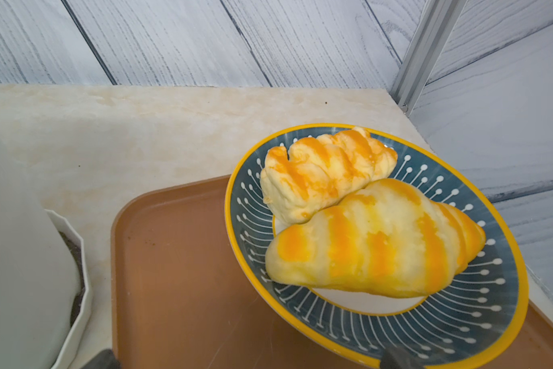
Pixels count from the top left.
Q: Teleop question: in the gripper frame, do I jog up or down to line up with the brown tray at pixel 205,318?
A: down
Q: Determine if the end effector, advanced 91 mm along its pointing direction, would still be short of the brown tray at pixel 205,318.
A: no
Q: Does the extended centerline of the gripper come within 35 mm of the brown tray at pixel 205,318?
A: no
